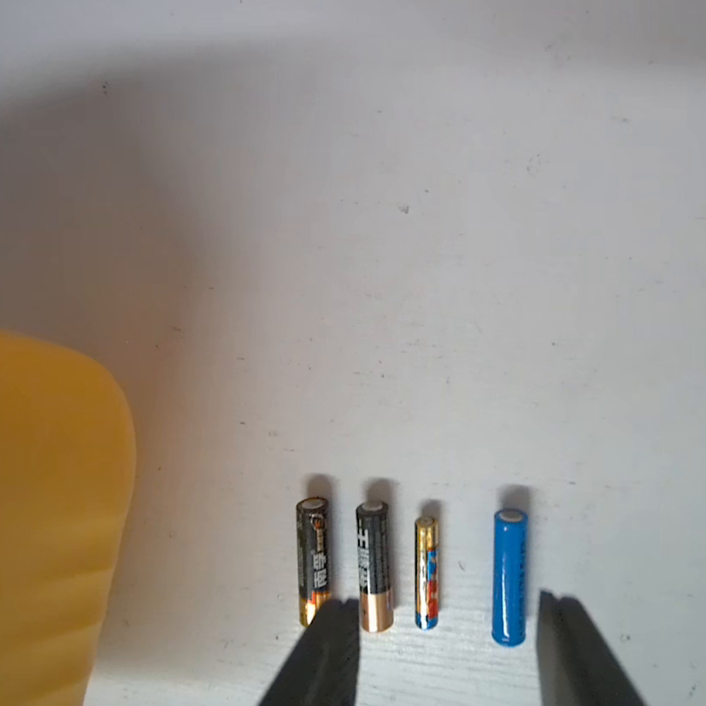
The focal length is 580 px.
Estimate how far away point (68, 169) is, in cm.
26.1
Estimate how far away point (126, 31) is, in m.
0.253
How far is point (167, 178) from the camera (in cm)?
25.4
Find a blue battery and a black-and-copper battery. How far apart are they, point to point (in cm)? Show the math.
Blue battery: at (512, 520), depth ≈ 22.7 cm
Black-and-copper battery: at (375, 512), depth ≈ 23.7 cm
Gap across the image ≈ 5.5 cm
Depth gap = 23.7 - 22.7 = 1.0 cm
Straight-line distance = √(gap across the image² + depth gap²) = √(5.5² + 1.0²) = 5.6 cm
